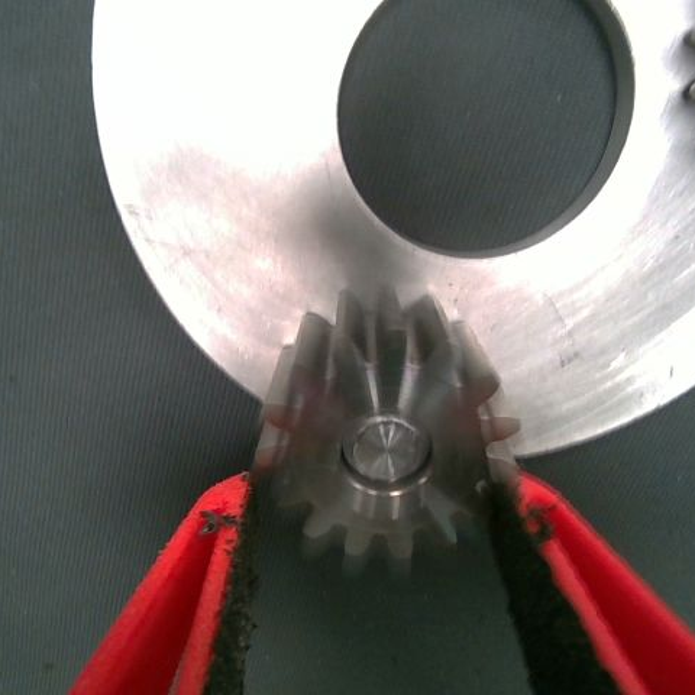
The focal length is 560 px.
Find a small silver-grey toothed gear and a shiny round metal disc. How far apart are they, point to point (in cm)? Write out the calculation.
Small silver-grey toothed gear: at (381, 437), depth ≈ 8.7 cm
Shiny round metal disc: at (600, 319), depth ≈ 11.0 cm
Difference in the image plane ≈ 5.0 cm
Depth difference = 11.0 − 8.7 = 2.3 cm
Distance = √(difference in the image plane² + depth difference²) = √(5.0² + 2.3²) = 5.5 cm
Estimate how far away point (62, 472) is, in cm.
13.2
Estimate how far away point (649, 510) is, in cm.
13.0
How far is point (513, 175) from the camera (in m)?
0.105
